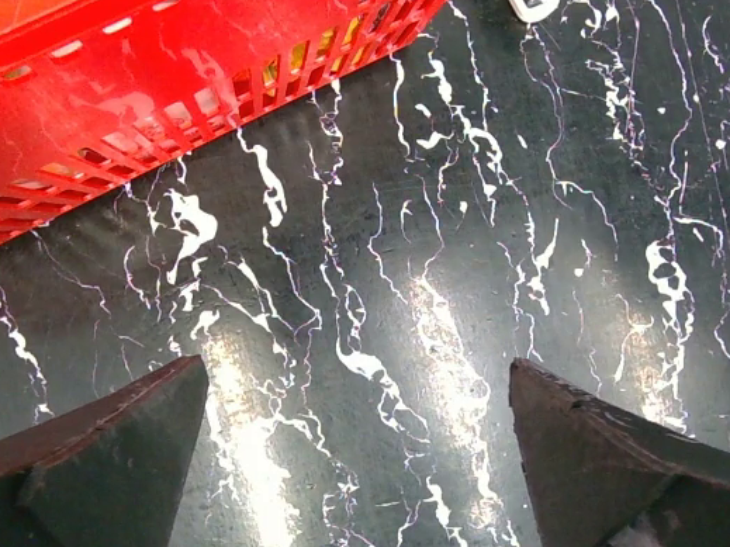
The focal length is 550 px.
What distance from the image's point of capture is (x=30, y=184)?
0.875 feet

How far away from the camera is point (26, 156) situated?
21.1 cm

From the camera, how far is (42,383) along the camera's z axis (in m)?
0.333

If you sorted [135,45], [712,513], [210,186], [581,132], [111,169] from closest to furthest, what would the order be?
1. [712,513]
2. [135,45]
3. [111,169]
4. [210,186]
5. [581,132]

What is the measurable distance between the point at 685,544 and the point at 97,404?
0.325 feet

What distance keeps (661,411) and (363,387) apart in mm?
209

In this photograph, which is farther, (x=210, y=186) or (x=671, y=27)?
(x=671, y=27)

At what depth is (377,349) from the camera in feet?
1.168

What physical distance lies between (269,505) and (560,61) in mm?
351

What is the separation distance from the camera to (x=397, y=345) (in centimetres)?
35.7

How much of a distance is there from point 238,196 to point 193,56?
15.2cm

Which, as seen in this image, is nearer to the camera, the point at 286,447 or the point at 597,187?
the point at 286,447

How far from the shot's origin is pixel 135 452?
10.2cm

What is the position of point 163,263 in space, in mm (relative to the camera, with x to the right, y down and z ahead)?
(-126, -6, 343)

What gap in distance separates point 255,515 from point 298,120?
255 mm

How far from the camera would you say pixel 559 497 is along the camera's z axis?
108 mm

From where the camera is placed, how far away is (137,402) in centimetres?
10.4

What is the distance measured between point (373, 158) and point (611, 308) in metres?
0.190

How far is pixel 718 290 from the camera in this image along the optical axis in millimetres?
382

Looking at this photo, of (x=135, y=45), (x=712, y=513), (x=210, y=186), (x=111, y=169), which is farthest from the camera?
(x=210, y=186)

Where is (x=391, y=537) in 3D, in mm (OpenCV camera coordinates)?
(18, 175, 354)

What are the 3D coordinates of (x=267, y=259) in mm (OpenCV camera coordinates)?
(-62, -9, 350)

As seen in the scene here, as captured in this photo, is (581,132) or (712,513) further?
(581,132)
